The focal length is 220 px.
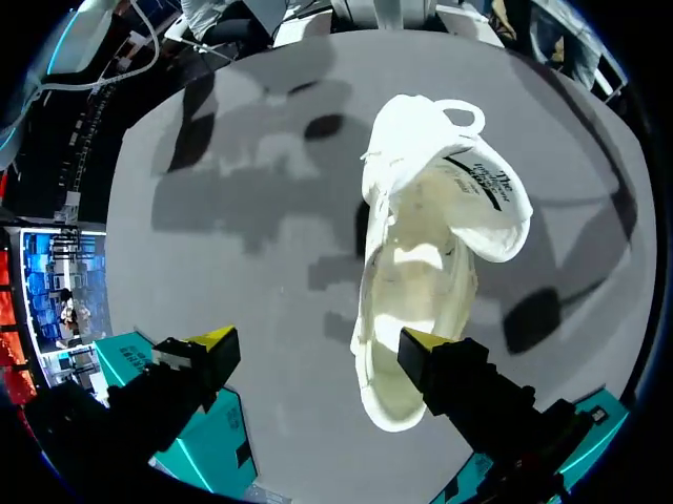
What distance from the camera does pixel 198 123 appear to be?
0.31 m

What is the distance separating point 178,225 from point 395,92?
15.38 inches

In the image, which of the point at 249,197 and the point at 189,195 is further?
the point at 189,195

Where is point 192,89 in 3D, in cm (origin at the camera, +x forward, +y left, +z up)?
(32.9, 30.6, 36.4)

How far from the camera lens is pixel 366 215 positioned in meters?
0.23

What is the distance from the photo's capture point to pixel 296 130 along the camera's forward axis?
25.7 cm

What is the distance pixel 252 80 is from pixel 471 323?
1.566 feet

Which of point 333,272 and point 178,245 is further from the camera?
point 178,245

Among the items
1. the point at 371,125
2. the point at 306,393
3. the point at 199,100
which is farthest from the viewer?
the point at 199,100

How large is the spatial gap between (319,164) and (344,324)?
187 mm

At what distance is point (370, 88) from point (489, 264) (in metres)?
0.26

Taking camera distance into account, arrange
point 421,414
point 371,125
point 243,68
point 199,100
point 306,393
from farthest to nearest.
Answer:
point 199,100, point 243,68, point 306,393, point 371,125, point 421,414

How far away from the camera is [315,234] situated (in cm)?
24.9

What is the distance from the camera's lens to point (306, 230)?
252 millimetres

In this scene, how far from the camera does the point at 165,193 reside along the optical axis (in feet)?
1.09

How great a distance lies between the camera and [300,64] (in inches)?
10.09

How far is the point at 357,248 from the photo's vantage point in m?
0.24

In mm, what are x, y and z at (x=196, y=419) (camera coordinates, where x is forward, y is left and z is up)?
(197, 182, -231)

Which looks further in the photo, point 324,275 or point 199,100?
point 199,100

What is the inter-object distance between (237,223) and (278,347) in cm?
17.2

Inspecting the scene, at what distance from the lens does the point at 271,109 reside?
268 mm

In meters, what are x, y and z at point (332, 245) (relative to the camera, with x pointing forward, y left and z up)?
(0.244, -0.004, 0.007)

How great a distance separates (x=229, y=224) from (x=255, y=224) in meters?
0.04
